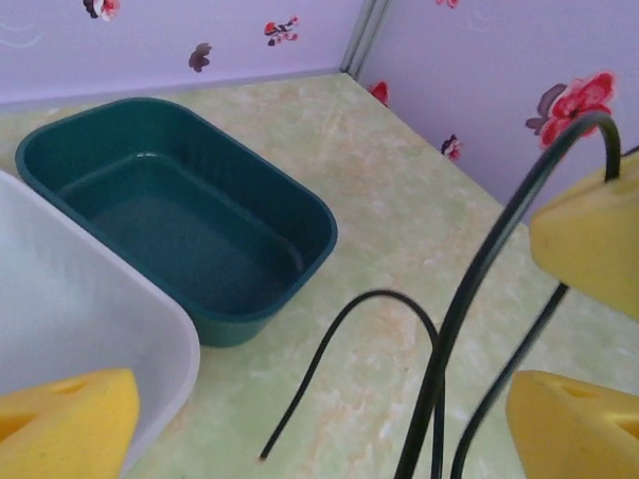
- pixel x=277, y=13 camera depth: 23.5 inches
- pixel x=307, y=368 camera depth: 13.4 inches
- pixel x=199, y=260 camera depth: 14.6 inches
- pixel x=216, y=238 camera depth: 15.4 inches
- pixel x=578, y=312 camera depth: 19.6 inches
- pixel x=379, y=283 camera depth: 16.8 inches
